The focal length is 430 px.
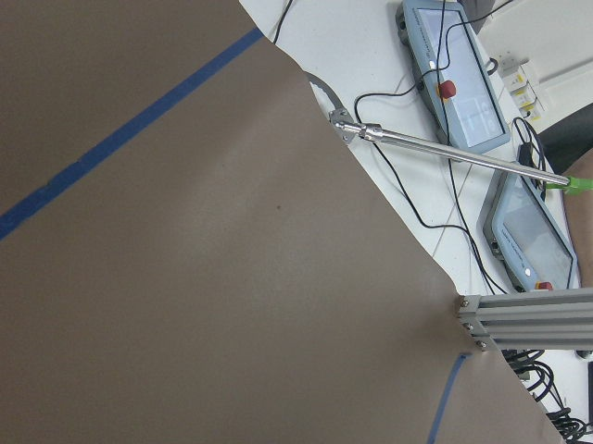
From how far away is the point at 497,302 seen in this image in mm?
468

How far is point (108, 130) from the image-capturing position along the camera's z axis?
288mm

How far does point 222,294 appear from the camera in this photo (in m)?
0.316

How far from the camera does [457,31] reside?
32.71 inches

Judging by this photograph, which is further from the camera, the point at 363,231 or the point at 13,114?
the point at 363,231

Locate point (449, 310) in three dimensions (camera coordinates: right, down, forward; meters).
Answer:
(0.173, 0.097, 0.488)

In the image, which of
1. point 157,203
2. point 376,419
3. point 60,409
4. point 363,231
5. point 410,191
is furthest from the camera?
point 410,191

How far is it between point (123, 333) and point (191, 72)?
201 mm

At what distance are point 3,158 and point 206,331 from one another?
6.45 inches

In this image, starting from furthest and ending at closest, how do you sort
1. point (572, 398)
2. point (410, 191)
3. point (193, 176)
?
point (572, 398) → point (410, 191) → point (193, 176)

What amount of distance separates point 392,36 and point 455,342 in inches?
20.50

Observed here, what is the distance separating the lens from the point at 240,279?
32.8 centimetres

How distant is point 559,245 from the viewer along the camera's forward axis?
0.937 metres

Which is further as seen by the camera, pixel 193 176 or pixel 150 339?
pixel 193 176

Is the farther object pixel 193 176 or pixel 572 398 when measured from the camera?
pixel 572 398

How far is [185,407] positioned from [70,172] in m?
0.167

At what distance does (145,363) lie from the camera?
10.71 inches

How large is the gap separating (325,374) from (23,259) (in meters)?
0.238

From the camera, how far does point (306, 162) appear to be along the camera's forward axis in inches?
15.62

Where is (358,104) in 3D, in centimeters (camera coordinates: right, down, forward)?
(9.1, -18.0, 64.2)

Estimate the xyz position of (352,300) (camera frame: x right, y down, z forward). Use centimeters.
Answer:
(5.1, 7.0, 39.8)

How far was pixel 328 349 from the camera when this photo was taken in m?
0.367

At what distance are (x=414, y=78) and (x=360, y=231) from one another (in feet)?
1.455
